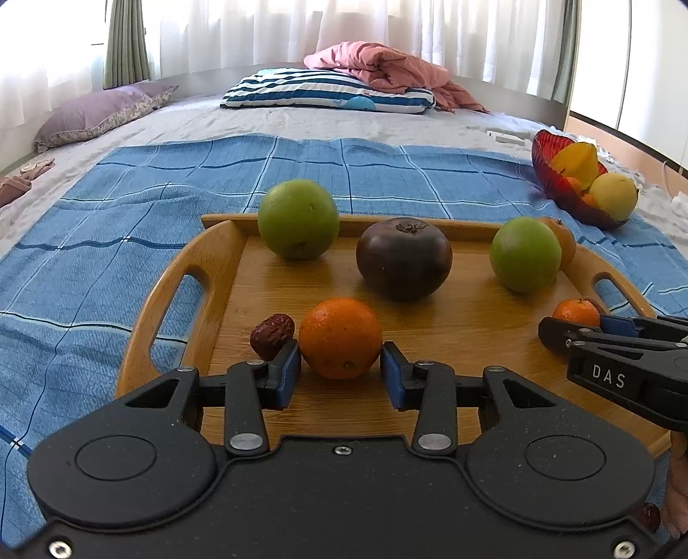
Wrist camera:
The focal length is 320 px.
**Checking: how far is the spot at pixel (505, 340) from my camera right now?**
0.191 metres

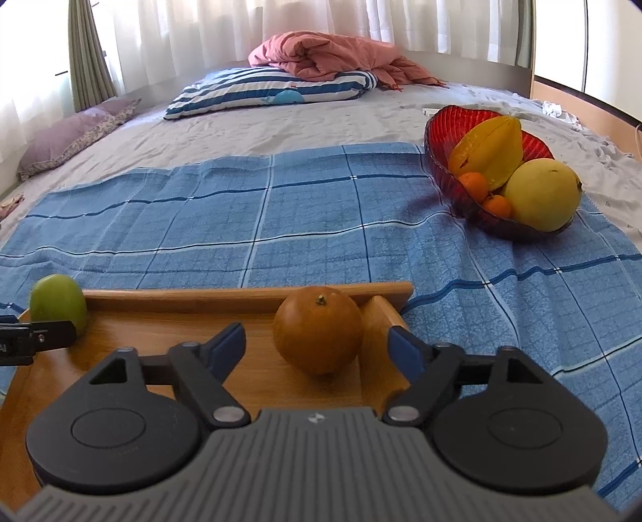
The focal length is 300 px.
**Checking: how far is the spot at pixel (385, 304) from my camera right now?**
0.193 metres

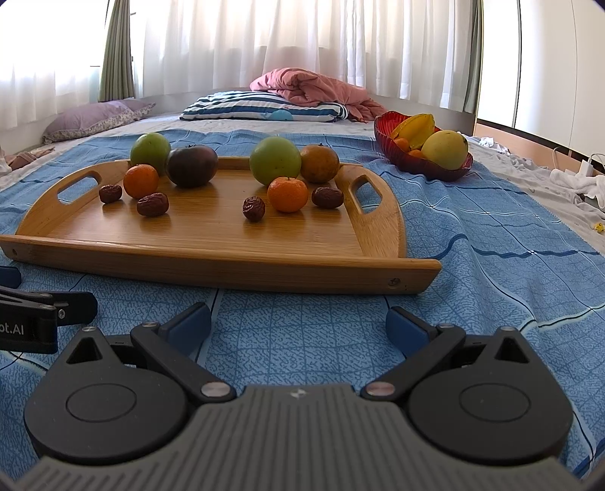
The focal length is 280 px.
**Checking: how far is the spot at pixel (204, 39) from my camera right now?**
1.319 metres

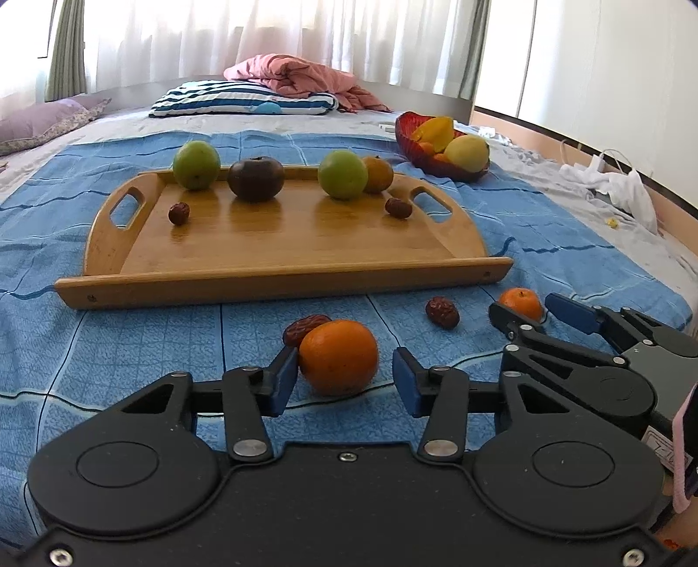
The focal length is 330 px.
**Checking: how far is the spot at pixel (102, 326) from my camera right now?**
0.172 metres

